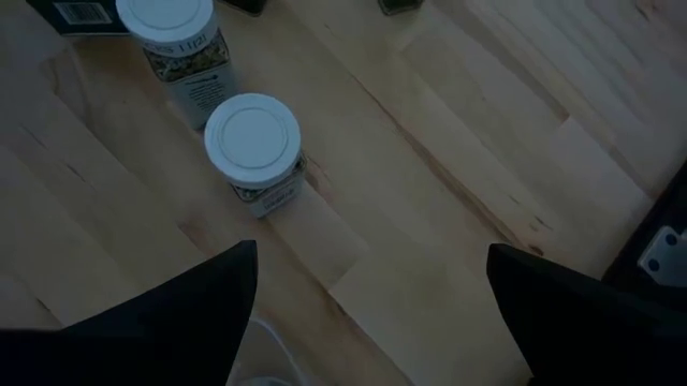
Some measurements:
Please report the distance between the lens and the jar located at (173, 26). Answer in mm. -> 168 millimetres
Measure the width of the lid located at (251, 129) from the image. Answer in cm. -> 4.3 centimetres
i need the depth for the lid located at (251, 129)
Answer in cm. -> 16.5 centimetres
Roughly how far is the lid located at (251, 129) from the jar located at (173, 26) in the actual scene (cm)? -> 6.4 centimetres
